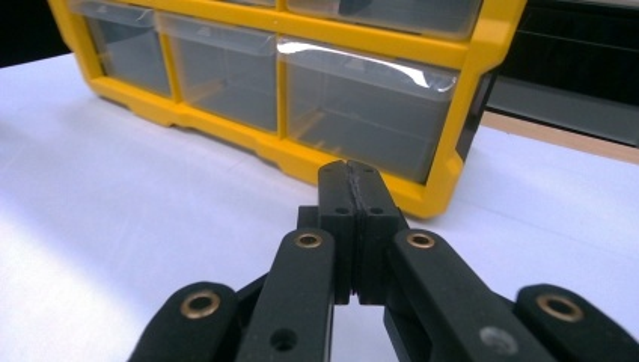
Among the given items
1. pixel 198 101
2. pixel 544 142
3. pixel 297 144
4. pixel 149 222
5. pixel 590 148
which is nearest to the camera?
pixel 149 222

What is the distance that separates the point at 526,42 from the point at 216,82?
1.460m

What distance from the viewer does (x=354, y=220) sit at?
0.084 m

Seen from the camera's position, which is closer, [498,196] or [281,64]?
[281,64]

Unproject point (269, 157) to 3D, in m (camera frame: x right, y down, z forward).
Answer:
(-0.041, -0.019, 0.271)

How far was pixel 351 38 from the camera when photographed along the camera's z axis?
0.635 feet

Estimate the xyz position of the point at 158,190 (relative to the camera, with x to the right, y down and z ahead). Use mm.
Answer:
(-122, 8, 249)

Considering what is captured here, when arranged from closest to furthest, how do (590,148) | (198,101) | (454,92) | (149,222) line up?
1. (454,92)
2. (149,222)
3. (198,101)
4. (590,148)

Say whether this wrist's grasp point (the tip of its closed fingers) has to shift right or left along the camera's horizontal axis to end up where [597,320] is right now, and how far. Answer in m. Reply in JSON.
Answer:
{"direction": "right", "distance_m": 0.038}

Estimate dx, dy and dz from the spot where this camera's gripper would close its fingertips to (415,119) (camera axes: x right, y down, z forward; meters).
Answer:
(0.051, -0.044, 0.091)

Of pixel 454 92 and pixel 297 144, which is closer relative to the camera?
pixel 454 92

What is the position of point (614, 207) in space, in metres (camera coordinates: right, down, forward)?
(0.235, 0.021, 0.259)

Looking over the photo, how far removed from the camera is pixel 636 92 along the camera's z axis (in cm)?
120.7

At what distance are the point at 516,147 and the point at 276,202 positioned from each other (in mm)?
252

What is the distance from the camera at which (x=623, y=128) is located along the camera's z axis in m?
1.240

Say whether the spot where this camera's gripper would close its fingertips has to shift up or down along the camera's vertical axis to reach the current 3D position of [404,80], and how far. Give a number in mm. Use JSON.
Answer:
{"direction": "up", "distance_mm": 63}

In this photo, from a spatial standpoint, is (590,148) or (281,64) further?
(590,148)

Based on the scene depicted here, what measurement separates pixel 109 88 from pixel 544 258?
415 mm

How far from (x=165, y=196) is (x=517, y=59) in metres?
1.536

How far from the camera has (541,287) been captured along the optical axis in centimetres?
6.1

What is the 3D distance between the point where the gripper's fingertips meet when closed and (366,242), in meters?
0.031

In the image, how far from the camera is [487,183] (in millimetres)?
278

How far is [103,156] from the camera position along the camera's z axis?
0.280m

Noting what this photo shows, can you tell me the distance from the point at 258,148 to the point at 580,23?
1.482 meters

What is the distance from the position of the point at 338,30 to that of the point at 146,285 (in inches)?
7.24

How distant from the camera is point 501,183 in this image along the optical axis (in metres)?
0.278

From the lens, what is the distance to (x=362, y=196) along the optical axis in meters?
0.091
